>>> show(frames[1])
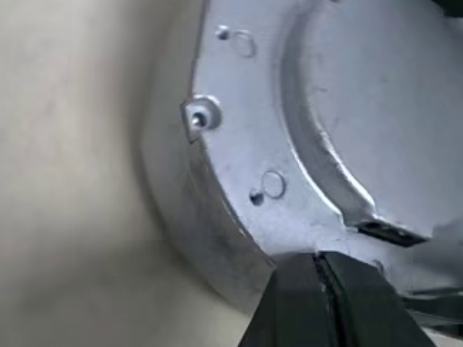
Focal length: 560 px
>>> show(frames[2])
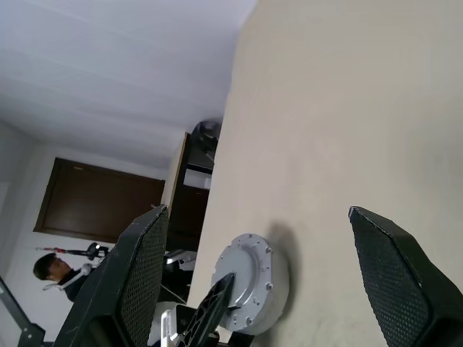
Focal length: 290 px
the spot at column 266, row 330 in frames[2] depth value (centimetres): 26.7
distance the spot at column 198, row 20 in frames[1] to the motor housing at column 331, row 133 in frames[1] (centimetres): 3.2
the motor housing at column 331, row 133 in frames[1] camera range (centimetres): 10.5
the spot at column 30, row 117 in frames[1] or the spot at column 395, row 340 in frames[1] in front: spot at column 395, row 340 in frames[1]
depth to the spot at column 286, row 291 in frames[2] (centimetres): 26.0
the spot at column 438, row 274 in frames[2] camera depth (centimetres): 6.7
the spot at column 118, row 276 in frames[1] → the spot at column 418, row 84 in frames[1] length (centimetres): 7.7
